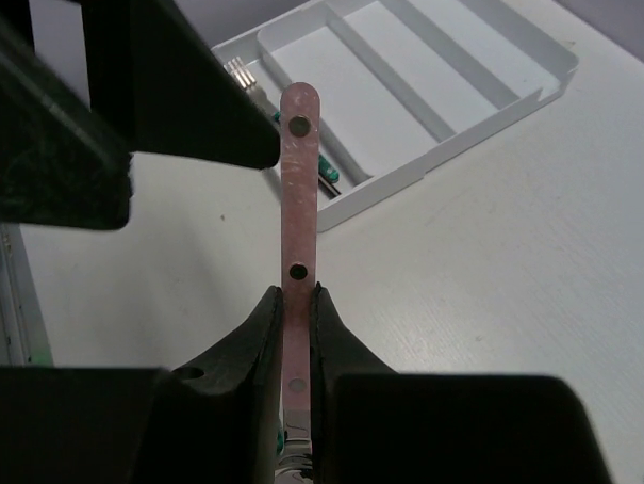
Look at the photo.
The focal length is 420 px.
**Question:** how far is the spoon near [299, 191] from the white tray near [509, 84] in real life
Reply in plain English.
**Answer:** approx 434 mm

**Question:** how far is the surface at [527, 116] from the surface at [426, 228] in real life
Reply in plain English.
**Answer:** approx 178 mm

**Question:** how far is the surface at [174, 231] from the surface at [572, 301] in real life
Reply in plain English.
**Answer:** approx 390 mm

**Question:** how far is the surface at [12, 338] from the surface at [290, 270] in real life
Reply in plain English.
**Answer:** approx 416 mm

**Question:** Tell which is farther away: the spoon near [299, 191] or the white tray near [509, 84]. Reply in plain English.
**Answer:** The white tray.

